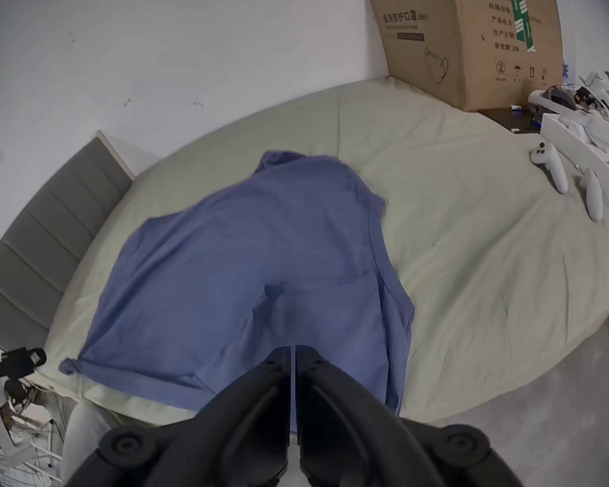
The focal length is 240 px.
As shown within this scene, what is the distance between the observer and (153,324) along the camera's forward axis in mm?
325

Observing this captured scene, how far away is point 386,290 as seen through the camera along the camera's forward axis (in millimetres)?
260

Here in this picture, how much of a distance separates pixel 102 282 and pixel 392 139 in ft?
2.736

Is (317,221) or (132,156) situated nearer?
(317,221)

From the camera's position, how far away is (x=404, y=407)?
176 millimetres

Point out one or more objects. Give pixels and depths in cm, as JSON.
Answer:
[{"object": "shirt", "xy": [304, 311], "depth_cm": 26.9}]

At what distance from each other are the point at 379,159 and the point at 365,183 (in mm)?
83

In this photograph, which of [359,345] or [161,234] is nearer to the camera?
[359,345]

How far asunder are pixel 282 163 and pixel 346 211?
0.209m

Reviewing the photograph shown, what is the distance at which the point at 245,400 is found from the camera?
6.4 cm

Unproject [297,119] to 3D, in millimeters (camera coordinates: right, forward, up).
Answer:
(-18, 735, 423)

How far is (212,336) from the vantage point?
0.283 m

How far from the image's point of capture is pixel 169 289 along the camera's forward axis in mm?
372

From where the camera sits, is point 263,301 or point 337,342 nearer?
point 337,342

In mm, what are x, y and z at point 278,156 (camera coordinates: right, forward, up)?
(-55, 499, 195)

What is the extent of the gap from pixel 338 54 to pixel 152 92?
903mm

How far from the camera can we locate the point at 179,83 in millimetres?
841

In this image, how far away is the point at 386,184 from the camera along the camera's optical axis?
386 mm
